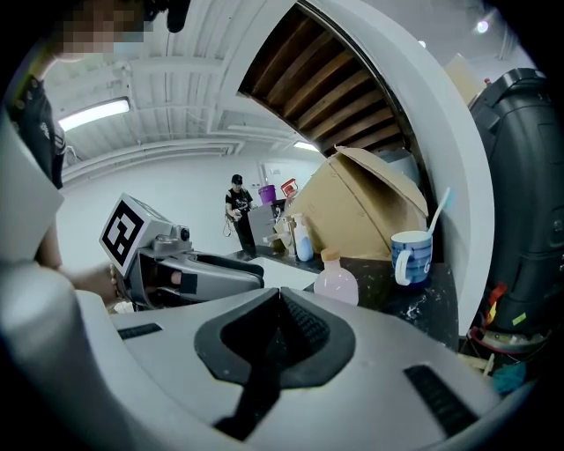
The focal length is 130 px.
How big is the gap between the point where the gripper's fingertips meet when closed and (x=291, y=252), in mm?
454

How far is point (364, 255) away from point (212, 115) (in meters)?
2.29

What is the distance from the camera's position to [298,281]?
1.147 feet

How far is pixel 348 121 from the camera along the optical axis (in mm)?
1491

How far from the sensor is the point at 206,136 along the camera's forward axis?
2.09 metres

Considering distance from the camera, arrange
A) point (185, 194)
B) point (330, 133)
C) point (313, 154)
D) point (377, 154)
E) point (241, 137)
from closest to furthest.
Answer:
point (377, 154) → point (330, 133) → point (185, 194) → point (241, 137) → point (313, 154)

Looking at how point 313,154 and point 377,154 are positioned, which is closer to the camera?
point 377,154

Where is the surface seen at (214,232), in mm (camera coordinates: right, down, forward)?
(-1225, 180, 2278)

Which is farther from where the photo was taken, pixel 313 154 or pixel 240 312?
pixel 313 154

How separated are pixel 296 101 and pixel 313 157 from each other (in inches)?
112.87

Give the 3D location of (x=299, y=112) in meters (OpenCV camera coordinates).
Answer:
(0.254, -1.604, 1.587)

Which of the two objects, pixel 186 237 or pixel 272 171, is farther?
pixel 272 171

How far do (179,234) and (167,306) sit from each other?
8.8 centimetres

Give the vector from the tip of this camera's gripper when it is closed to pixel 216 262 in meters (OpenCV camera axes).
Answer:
(-0.087, 0.004, 0.070)

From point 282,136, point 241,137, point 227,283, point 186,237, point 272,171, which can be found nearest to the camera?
point 227,283

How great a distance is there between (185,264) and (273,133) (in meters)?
3.04

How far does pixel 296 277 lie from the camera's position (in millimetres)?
381

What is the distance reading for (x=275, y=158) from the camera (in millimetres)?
3226

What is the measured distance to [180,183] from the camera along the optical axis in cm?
200.6

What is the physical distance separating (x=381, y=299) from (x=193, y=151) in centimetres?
299.7

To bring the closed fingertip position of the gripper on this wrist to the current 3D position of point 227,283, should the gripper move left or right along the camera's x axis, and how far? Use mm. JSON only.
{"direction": "left", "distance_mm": 39}

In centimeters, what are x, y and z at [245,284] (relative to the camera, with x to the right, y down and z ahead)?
(-3.1, 5.3, 10.8)

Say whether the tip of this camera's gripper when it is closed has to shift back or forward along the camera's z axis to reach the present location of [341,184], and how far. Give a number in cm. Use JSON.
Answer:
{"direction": "forward", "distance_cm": 21.3}

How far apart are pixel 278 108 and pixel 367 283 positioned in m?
2.28

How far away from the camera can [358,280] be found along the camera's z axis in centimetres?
26.3

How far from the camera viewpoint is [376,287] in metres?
0.22

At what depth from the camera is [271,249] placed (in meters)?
0.79
